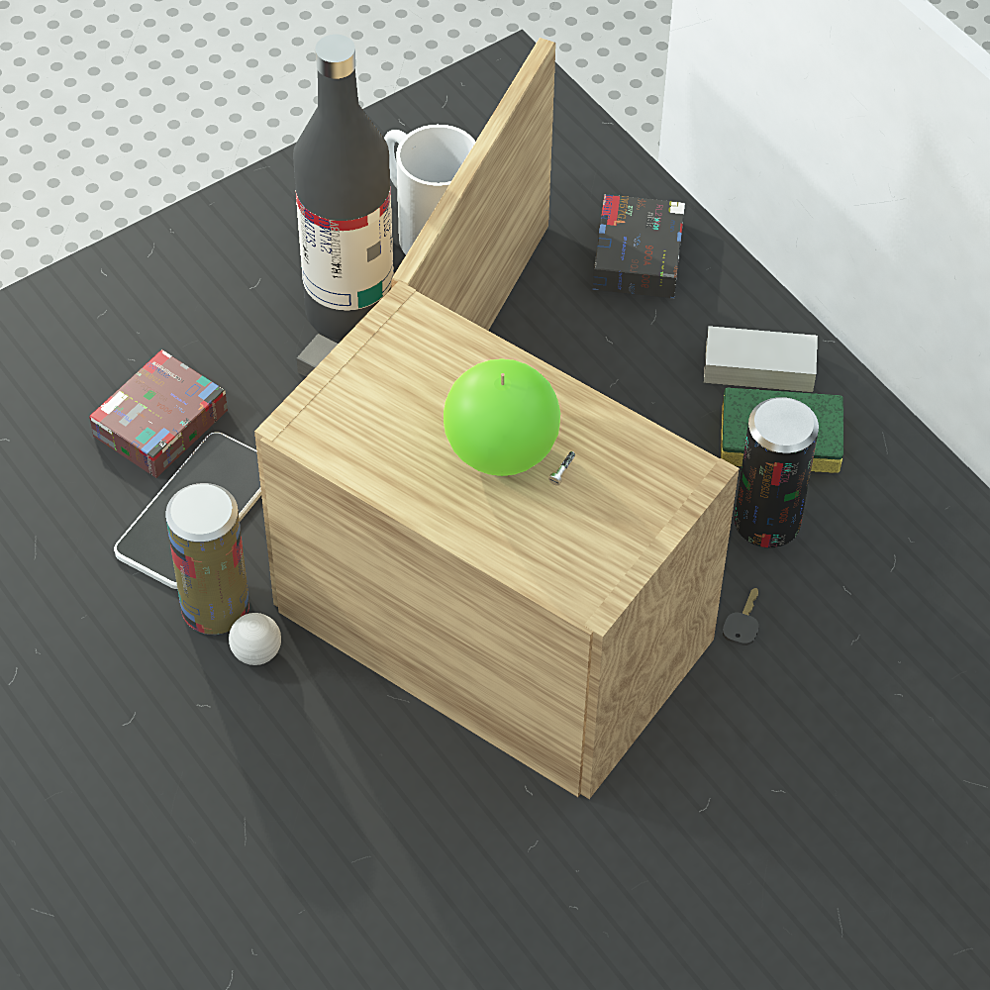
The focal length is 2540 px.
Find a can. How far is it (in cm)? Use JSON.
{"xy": [208, 557], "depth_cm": 187.2}
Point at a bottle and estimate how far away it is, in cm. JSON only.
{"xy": [342, 199], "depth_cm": 199.1}
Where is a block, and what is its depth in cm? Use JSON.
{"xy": [760, 358], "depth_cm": 209.6}
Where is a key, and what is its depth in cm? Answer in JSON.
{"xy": [742, 624], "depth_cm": 196.7}
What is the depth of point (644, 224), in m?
2.175
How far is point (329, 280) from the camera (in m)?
2.074
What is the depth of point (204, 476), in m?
2.039
